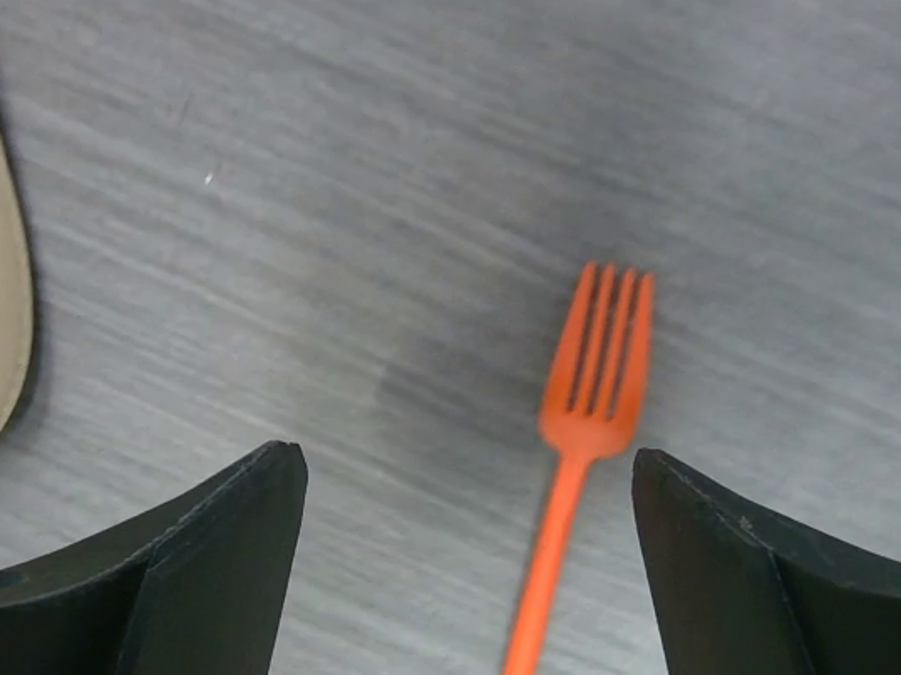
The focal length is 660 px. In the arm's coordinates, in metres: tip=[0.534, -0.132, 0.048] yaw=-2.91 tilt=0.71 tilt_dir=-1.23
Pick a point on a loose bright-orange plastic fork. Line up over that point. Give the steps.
Loose bright-orange plastic fork: pixel (592, 421)
Where the gripper would land: (476, 434)
Error right in the image ≈ 0.029 m
Error up in the image ≈ 0.008 m
Image right, in the arm's axes = (cos(yaw), sin(yaw)) = (cos(-2.91), sin(-2.91)) = (-0.973, -0.230)
Image up, in the arm's axes = (-sin(yaw), cos(yaw)) = (0.230, -0.973)
Move = error right * image right + error up * image up = 0.029 * (-0.973, -0.230) + 0.008 * (0.230, -0.973) = (-0.026, -0.014) m
Target = tip + move = (0.534, -0.132) + (-0.026, -0.014) = (0.508, -0.146) m
Length of the move = sqrt((-0.026)^2 + (-0.014)^2) = 0.030 m
Already lined up (within 0.02 m)? 0.030 >= 0.02, so no
